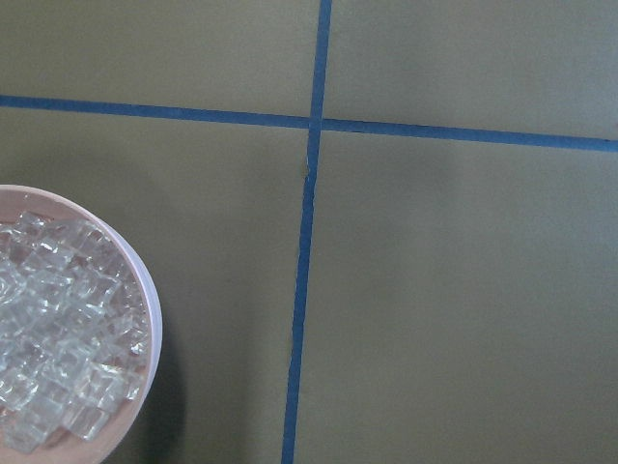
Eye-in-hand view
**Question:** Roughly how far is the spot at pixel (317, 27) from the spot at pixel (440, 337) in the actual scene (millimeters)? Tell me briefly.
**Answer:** Roughly 286 mm in a straight line.

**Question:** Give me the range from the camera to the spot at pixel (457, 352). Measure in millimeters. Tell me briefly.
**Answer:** About 375 mm.

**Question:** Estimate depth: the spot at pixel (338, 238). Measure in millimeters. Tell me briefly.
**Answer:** It's about 380 mm away.

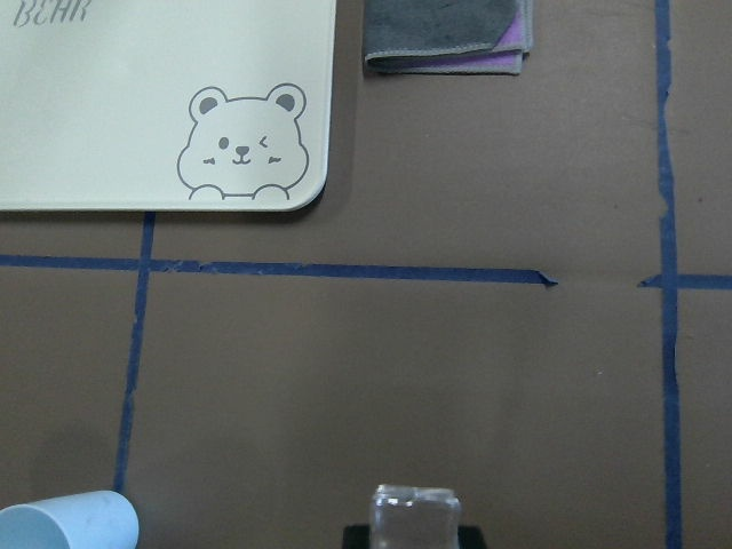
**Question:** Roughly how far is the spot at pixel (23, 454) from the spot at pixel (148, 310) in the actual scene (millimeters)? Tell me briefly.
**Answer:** Roughly 155 mm in a straight line.

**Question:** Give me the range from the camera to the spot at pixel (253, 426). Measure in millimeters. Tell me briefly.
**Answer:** About 398 mm.

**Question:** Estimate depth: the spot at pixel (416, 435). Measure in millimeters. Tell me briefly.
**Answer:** It's about 376 mm away.

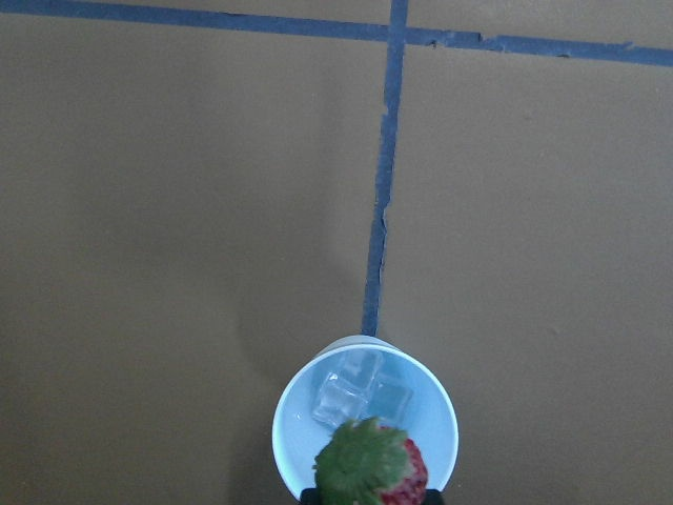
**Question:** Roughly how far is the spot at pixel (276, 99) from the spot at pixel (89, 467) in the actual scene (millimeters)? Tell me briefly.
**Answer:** Roughly 243 mm in a straight line.

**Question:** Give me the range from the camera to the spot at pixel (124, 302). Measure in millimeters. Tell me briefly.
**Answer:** About 288 mm.

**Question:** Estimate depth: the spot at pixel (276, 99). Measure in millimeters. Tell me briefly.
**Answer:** It's about 285 mm away.

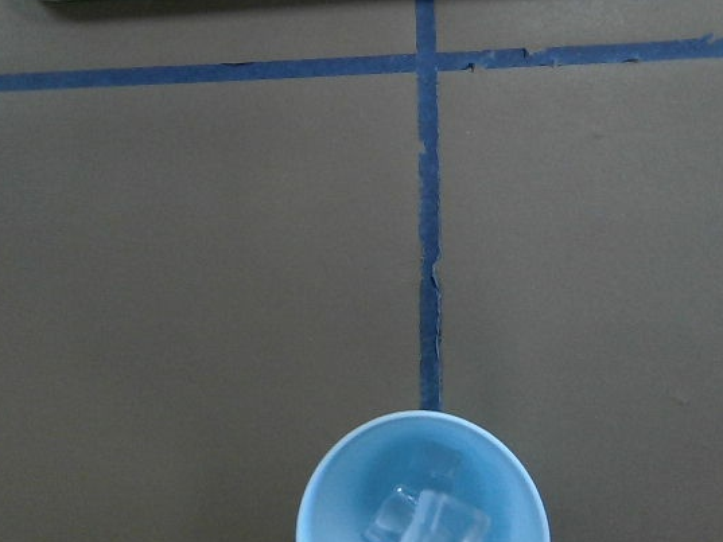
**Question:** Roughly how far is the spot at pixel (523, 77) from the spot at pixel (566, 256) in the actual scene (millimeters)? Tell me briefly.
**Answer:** Roughly 90 mm in a straight line.

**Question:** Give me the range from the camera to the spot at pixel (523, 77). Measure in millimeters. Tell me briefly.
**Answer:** About 300 mm.

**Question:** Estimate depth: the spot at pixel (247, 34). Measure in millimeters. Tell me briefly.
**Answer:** It's about 320 mm away.

